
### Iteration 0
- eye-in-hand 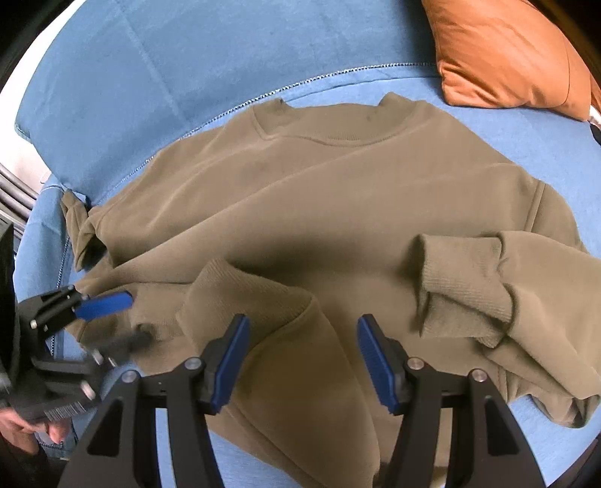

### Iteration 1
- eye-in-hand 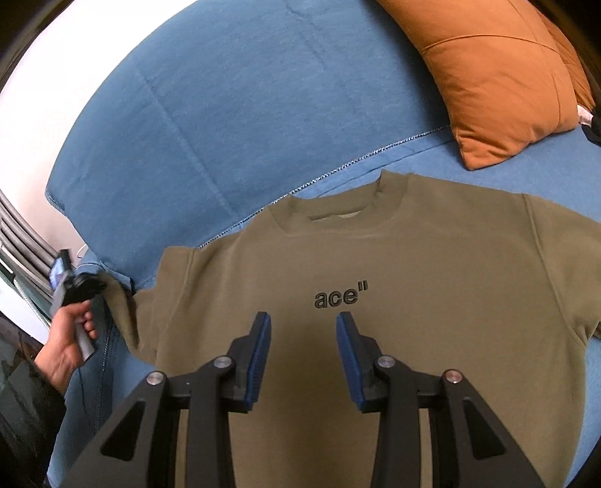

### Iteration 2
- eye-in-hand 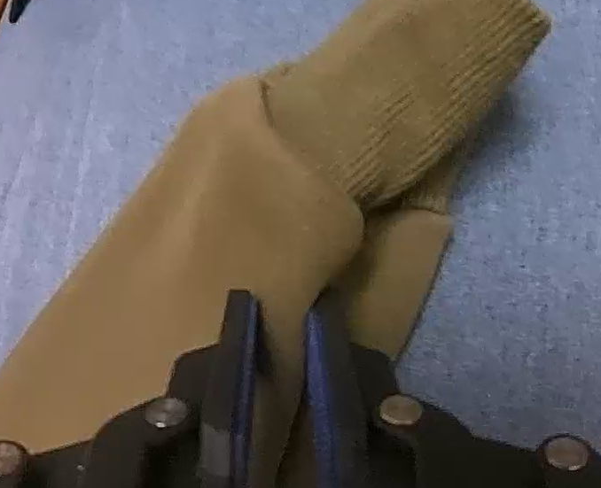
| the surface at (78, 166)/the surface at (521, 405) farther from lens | the surface at (78, 166) |
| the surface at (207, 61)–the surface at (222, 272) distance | 5.1 inches |
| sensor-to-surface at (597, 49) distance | 5.2 inches |
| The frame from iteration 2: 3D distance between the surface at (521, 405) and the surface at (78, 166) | 9.7 inches |
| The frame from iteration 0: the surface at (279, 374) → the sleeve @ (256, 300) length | 1.7 inches |
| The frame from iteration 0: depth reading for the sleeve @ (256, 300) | 4.8 inches |
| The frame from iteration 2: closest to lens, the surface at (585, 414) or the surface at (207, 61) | the surface at (585, 414) |
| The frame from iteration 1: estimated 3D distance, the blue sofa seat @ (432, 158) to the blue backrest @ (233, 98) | 12.9 inches |
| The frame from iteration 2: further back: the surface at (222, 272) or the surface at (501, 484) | the surface at (222, 272) |
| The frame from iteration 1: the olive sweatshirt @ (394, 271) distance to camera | 8.7 inches |
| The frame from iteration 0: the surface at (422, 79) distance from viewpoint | 8.4 inches |
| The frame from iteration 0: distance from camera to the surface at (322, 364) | 4.5 inches |
